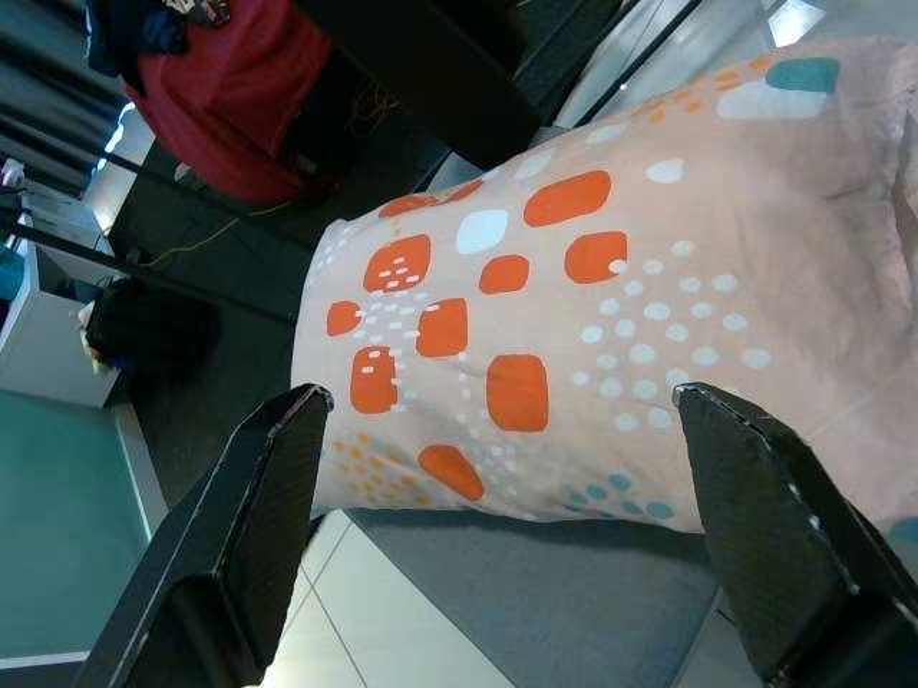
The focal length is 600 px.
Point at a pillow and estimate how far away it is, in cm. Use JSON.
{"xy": [574, 330], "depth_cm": 45.7}
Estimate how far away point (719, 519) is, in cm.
9.8
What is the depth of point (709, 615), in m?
0.53
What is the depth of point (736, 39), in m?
1.09
